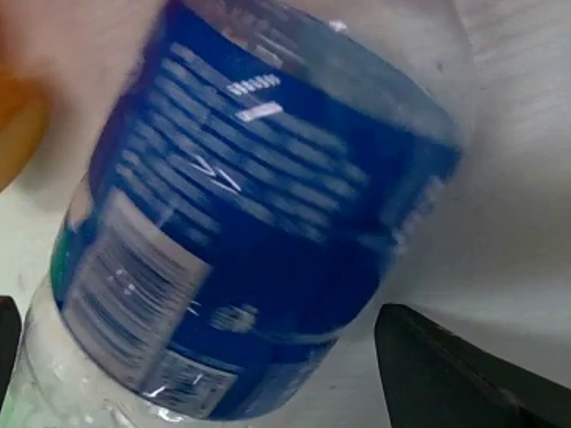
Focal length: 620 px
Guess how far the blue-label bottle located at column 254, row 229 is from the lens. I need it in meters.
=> 0.104 meters or so.
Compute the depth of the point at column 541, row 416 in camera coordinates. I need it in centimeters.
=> That's 8.3 centimeters.
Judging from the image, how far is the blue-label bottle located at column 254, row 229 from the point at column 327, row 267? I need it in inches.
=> It comes to 0.6 inches.
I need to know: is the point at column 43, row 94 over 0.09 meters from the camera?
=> Yes
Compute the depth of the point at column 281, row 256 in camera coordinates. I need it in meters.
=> 0.106 meters.
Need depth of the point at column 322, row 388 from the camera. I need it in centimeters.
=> Close to 16.5 centimeters.
